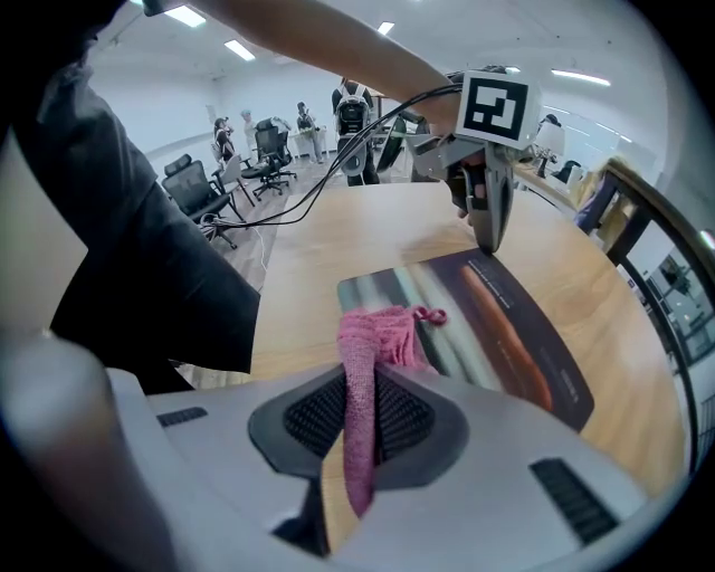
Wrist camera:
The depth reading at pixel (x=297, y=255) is 198 millimetres.
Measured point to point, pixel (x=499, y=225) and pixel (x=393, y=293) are 156 millimetres apart.
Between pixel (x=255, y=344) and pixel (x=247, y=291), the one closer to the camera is pixel (x=255, y=344).
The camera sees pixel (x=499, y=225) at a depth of 163 millimetres.
